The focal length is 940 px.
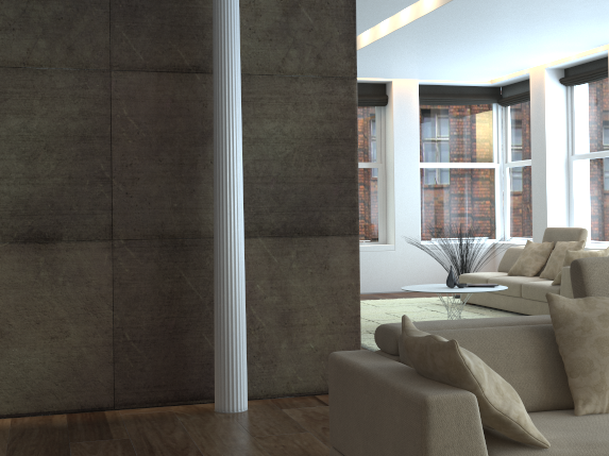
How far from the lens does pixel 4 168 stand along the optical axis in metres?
5.44

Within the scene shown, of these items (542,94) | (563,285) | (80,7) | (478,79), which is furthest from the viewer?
(478,79)

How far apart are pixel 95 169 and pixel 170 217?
52cm

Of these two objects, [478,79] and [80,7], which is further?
[478,79]

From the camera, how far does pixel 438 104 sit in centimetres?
1372

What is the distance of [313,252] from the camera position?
5932 mm

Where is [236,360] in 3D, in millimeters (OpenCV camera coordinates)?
(-392, 767, 5492)

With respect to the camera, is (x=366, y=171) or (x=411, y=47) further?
(x=366, y=171)

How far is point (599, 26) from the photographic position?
940 cm

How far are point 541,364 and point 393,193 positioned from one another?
32.1ft

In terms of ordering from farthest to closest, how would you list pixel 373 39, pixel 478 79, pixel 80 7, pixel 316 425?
pixel 478 79, pixel 373 39, pixel 80 7, pixel 316 425

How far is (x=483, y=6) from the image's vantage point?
333 inches

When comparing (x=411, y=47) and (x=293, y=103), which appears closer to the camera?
(x=293, y=103)

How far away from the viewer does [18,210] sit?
5458 mm

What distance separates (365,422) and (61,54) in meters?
3.19

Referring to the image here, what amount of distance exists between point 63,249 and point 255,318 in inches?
48.1

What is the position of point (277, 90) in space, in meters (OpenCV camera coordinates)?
(-0.17, -0.85, 5.86)

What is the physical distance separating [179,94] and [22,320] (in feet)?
5.26

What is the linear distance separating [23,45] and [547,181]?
27.3 feet

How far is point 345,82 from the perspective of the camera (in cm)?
597

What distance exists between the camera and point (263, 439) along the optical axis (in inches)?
190

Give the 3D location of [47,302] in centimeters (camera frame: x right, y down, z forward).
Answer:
(-148, 43, 551)

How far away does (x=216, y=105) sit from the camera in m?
5.49
